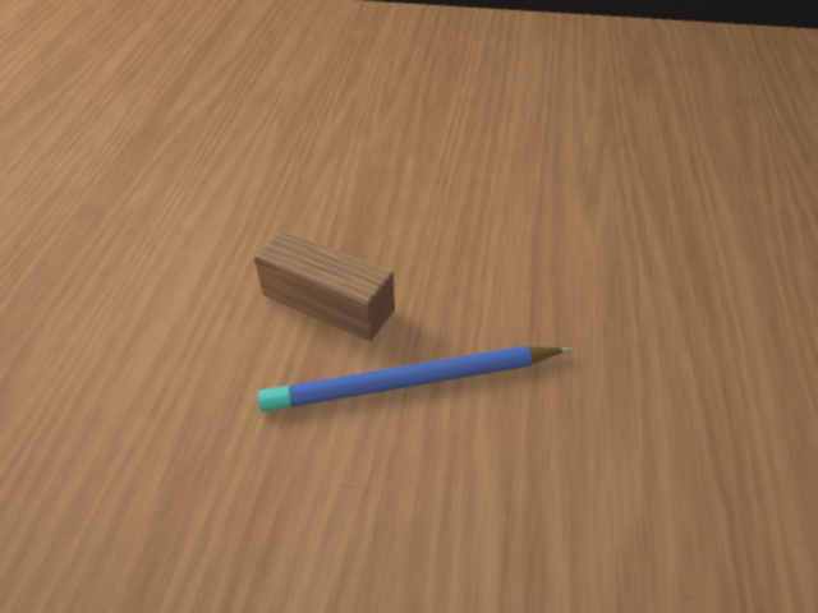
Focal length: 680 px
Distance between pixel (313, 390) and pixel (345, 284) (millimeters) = 49
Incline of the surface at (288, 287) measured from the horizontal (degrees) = 90
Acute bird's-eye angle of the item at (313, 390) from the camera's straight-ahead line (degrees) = 79
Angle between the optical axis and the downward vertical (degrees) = 42
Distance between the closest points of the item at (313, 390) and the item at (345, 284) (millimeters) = 21
